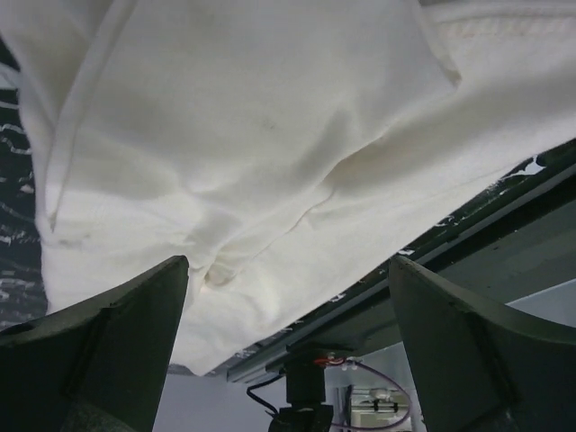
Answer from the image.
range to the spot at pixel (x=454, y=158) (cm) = 16.1
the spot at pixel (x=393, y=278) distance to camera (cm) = 14.7
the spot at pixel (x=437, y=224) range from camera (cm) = 23.7
